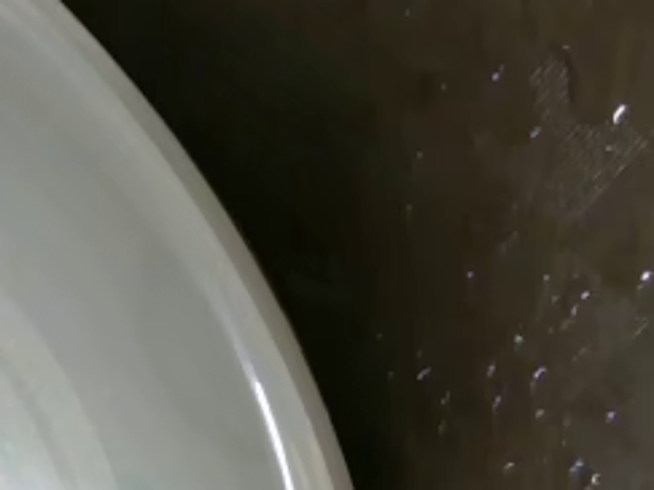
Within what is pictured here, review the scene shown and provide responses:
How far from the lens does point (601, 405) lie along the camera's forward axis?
9.3 centimetres

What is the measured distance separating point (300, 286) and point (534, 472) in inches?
1.33

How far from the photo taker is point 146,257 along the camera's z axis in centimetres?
10.4

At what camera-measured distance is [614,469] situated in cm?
9.4

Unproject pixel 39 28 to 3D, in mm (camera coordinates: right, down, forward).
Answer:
(-32, -24, 101)

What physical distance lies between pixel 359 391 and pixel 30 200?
4.5 cm

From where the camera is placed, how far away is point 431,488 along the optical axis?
100mm

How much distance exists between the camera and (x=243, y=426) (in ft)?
0.34

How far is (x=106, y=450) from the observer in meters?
0.11

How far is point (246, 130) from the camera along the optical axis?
0.10 metres

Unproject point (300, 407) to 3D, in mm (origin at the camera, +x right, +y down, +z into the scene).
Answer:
(-3, 19, 100)

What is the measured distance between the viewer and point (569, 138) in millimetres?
88

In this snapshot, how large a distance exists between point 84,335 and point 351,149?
0.04m

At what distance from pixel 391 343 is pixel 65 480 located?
1.90 inches

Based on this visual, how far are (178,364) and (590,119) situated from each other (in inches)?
2.16

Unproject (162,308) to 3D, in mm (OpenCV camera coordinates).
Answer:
(-19, 8, 104)

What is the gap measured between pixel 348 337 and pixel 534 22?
3.9 cm

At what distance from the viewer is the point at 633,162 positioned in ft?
0.28
